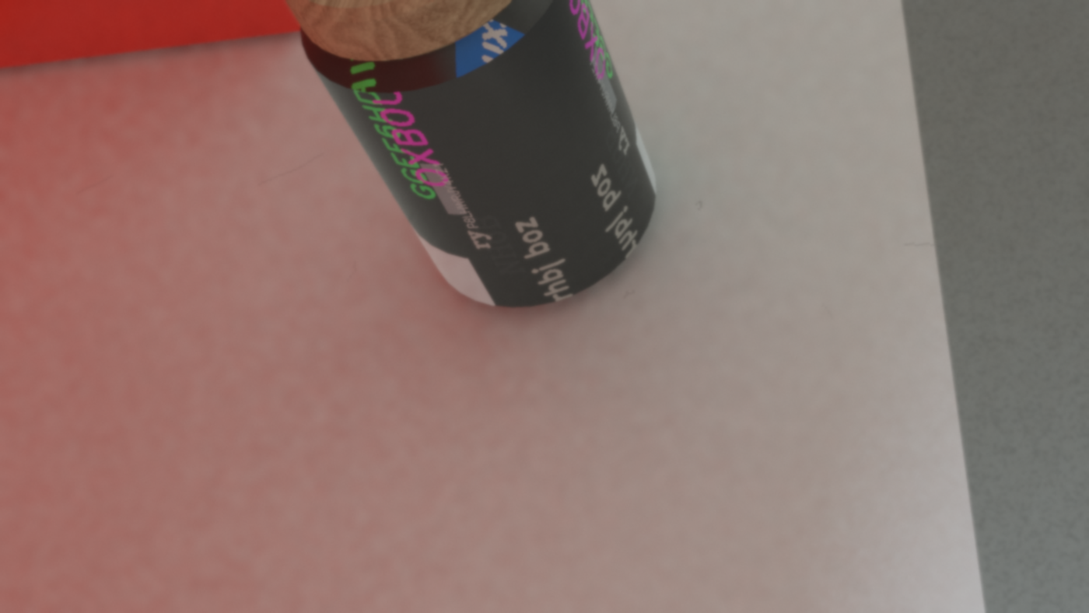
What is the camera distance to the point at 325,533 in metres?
0.327

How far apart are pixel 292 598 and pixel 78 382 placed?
10.8 cm

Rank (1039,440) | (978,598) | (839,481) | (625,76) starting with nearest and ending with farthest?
(978,598) → (839,481) → (625,76) → (1039,440)

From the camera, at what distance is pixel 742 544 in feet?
0.956

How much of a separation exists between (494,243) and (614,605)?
0.089 meters

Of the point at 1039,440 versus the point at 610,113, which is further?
the point at 1039,440

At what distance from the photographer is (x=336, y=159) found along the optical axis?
402 mm

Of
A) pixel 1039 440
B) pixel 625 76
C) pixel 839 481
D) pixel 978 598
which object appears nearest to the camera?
pixel 978 598

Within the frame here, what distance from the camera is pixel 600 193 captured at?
31.9 cm

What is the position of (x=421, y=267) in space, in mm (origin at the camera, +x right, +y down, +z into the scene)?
(-34, -11, 367)

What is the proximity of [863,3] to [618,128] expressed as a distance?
0.099 meters

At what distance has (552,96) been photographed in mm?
291

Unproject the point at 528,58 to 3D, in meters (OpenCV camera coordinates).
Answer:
(-0.003, -0.052, 0.281)

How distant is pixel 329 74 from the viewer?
11.31 inches

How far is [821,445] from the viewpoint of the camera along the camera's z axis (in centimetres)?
29.9

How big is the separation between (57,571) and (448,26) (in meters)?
0.181

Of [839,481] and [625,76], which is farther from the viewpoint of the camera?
[625,76]

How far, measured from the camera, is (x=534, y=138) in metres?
0.295

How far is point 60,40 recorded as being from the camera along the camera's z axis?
0.462 metres

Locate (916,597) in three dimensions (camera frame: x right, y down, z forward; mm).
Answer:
(76, 60, 273)

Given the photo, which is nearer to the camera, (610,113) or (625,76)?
(610,113)

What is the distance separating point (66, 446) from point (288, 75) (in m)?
0.139

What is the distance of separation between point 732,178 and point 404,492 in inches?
4.64
